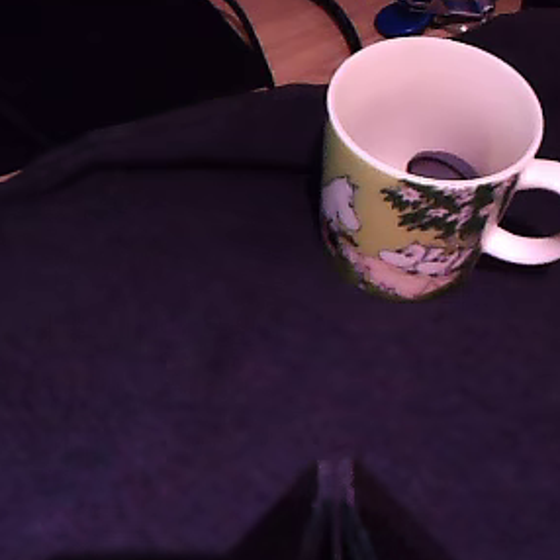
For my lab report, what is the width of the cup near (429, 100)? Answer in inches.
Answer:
3 inches
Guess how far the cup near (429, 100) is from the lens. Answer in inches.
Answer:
15 inches
